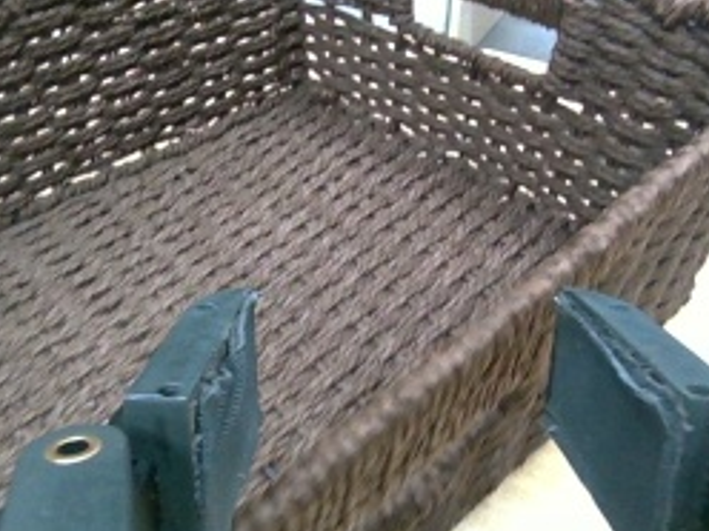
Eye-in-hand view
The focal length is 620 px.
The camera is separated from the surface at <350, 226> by 31 centimeters.
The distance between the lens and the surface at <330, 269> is 29 centimeters.
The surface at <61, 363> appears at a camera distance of 25 centimeters.
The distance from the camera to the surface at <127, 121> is 34 centimeters.
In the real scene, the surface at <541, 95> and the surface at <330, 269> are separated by 13 centimeters, point to point.
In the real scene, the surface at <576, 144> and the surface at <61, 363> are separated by 25 centimeters, point to point.
